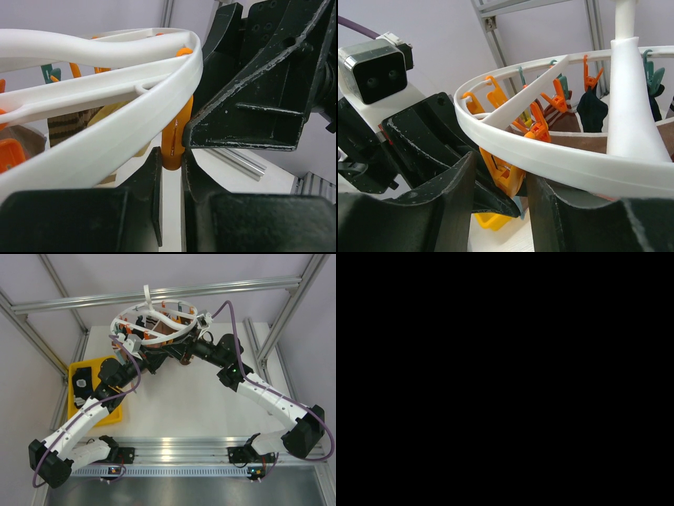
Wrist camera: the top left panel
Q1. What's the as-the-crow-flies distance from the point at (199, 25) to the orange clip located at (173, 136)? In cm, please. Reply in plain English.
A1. The distance from the point at (199, 25) to the orange clip located at (173, 136) is 74.9 centimeters.

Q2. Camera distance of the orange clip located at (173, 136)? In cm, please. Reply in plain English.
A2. The camera is separated from the orange clip located at (173, 136) by 12.0 centimeters.

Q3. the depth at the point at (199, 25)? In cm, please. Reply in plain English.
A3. The depth of the point at (199, 25) is 75.7 centimeters.

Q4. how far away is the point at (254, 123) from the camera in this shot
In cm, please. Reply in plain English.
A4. In camera coordinates, the point at (254, 123) has a depth of 12.5 centimeters.

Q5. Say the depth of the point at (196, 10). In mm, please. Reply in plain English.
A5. Seen from the camera, the point at (196, 10) lies at a depth of 739 millimeters.

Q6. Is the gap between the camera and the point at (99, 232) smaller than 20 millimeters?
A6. No.

